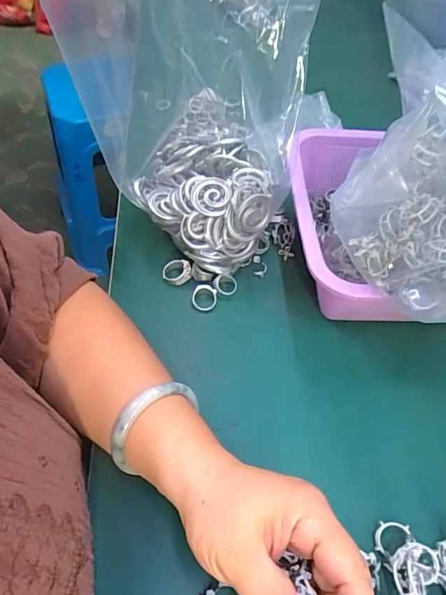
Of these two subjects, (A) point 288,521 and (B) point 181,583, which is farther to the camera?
(B) point 181,583

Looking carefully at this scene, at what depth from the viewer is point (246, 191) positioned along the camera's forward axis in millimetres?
398

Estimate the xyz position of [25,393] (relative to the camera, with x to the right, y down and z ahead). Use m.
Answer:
(-0.111, 0.054, 0.234)

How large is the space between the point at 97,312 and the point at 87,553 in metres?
0.16

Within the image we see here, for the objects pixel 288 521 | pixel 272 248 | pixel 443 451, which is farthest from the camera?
pixel 272 248

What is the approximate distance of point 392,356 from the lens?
1.282ft

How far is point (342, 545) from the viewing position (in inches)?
7.62

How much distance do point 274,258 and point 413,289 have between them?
0.16 meters

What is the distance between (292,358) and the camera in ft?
1.25

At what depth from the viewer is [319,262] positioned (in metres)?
0.34

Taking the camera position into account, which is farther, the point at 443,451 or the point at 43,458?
the point at 443,451

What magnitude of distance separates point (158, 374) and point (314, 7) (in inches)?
11.73

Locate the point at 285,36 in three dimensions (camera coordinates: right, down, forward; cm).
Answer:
(4.6, -19.1, 32.6)

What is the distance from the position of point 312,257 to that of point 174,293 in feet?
0.47

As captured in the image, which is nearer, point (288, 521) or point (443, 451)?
point (288, 521)

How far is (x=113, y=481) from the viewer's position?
0.30 metres

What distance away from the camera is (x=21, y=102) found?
191.2 cm

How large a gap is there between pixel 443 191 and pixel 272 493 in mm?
248

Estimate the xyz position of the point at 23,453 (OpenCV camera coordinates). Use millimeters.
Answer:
(-99, 78, 205)

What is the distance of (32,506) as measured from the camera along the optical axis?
19.4cm

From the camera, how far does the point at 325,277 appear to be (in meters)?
0.33

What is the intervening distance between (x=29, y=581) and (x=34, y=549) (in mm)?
13

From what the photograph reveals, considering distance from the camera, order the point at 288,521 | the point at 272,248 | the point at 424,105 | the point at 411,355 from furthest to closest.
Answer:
the point at 272,248
the point at 411,355
the point at 424,105
the point at 288,521
